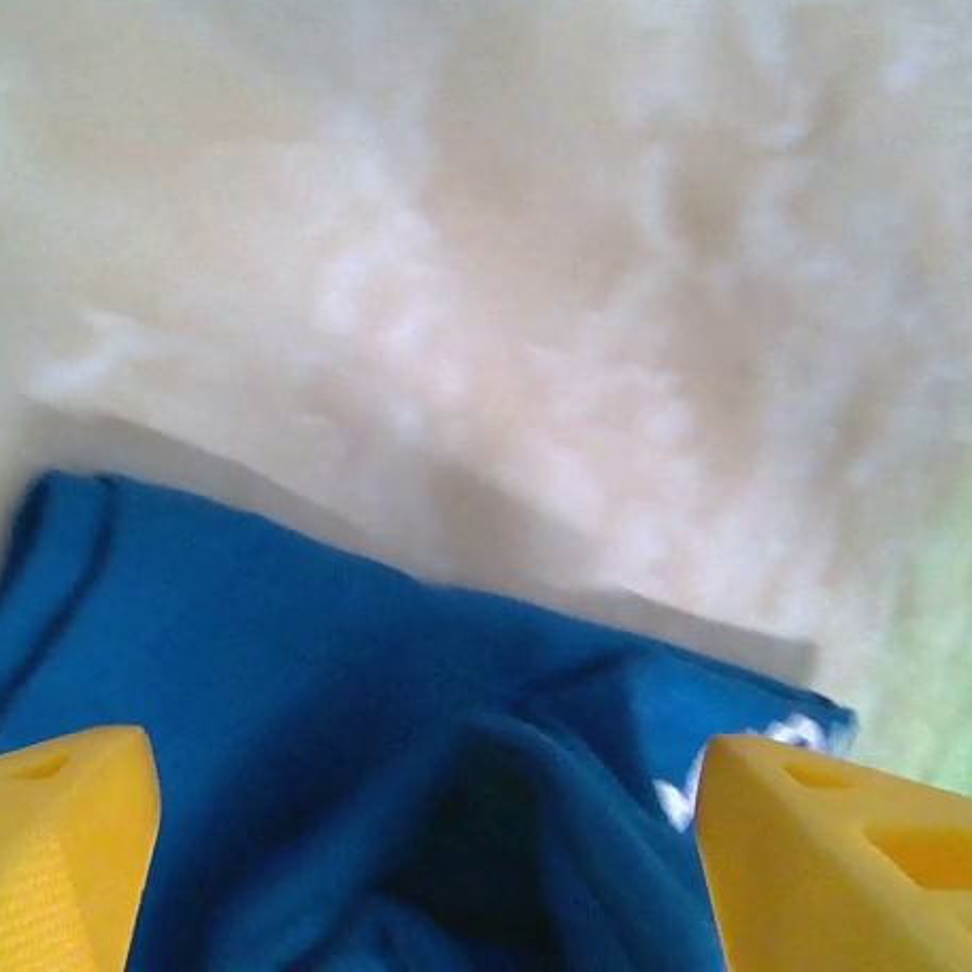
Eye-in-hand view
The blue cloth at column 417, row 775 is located 83 mm from the end effector's fingertips.
